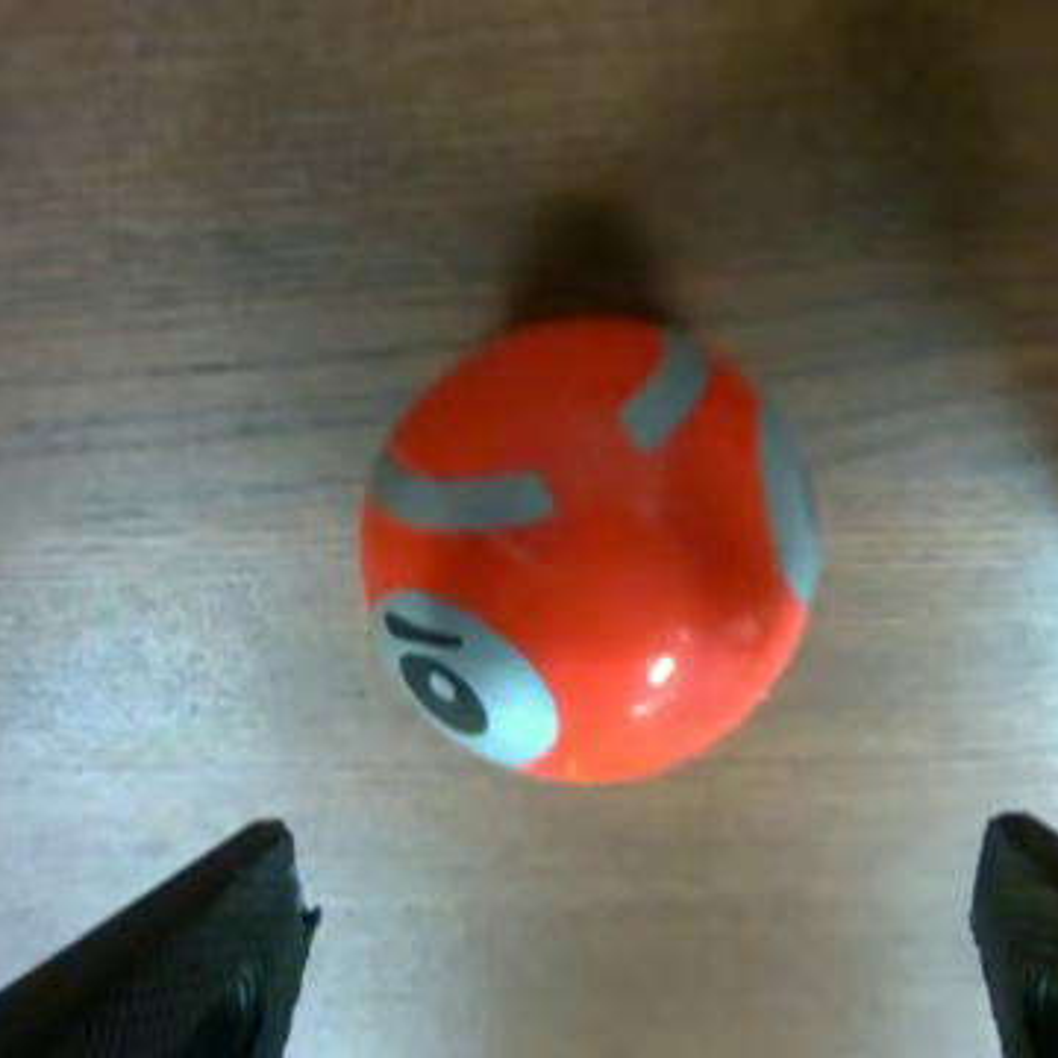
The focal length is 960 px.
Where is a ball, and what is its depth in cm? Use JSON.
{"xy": [592, 559], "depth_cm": 10.3}
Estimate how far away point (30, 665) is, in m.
0.181
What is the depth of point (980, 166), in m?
0.135
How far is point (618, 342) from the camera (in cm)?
11.2
